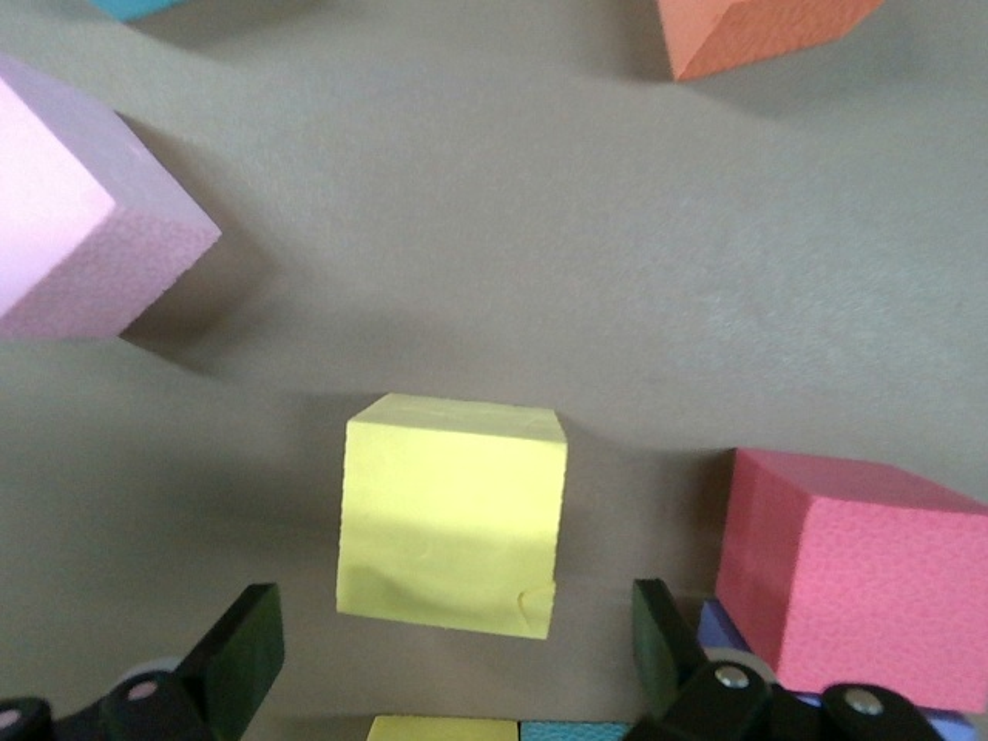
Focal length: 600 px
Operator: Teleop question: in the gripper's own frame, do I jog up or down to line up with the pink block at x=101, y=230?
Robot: up
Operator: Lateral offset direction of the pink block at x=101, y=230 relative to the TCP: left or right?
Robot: left
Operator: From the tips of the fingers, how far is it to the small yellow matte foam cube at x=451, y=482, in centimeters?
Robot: 3 cm
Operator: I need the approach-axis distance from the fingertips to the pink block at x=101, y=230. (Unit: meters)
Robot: 0.02 m
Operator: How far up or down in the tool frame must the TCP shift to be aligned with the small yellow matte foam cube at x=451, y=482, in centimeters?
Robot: up: 3 cm
